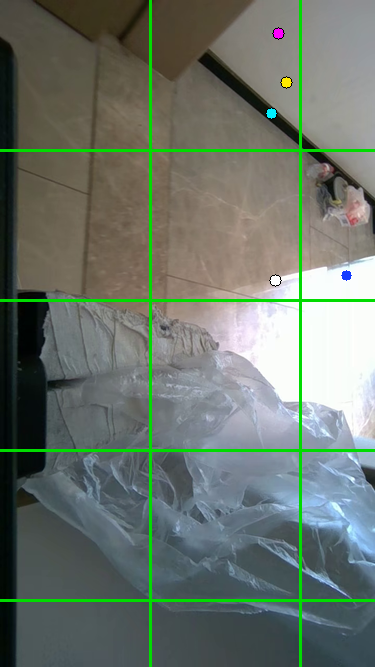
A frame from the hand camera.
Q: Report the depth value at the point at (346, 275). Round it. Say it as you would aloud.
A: one hundred seventy-six centimetres
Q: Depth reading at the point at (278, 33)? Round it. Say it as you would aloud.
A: one hundred three centimetres
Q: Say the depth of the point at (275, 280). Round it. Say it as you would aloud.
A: one hundred thirty-three centimetres
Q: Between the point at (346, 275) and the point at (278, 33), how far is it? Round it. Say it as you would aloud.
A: one hundred ten centimetres
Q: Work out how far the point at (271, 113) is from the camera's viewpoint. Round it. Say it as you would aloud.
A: one hundred thirty-three centimetres
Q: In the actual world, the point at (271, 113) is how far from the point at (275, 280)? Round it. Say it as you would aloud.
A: sixty-seven centimetres
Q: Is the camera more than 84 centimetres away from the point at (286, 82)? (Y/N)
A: Y
